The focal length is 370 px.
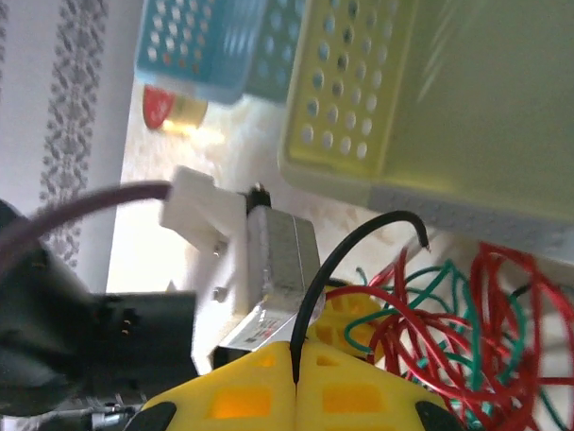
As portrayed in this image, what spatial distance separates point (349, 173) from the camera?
0.757 feet

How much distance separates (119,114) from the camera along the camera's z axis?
68.1cm

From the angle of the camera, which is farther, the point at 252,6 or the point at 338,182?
the point at 252,6

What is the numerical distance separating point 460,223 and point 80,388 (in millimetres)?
173

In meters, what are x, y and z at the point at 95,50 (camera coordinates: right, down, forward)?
(-0.327, -0.282, 0.638)

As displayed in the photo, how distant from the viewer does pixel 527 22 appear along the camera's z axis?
18.9 cm

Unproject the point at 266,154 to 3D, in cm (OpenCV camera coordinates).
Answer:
(-1.9, -5.6, 34.4)

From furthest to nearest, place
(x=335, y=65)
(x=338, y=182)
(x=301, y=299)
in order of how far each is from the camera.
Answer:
(x=335, y=65) > (x=338, y=182) > (x=301, y=299)

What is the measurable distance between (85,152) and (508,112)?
2.175 feet

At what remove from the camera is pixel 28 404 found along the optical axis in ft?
0.494

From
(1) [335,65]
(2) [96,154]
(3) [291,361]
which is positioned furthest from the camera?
(2) [96,154]

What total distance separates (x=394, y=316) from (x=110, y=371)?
13.9 centimetres

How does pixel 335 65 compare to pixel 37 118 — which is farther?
pixel 37 118

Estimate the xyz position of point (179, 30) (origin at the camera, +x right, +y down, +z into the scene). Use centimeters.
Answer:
(-11.1, -19.2, 38.7)

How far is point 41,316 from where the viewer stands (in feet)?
0.420

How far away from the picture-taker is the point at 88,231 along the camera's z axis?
681mm

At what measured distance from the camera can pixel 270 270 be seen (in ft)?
0.387

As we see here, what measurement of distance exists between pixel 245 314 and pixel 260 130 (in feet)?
0.854

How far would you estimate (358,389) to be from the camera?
7.0 centimetres

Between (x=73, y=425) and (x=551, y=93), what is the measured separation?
52.1 cm

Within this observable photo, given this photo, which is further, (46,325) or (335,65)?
(335,65)

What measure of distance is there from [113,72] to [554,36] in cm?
67.3

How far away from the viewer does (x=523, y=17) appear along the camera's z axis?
19.0cm
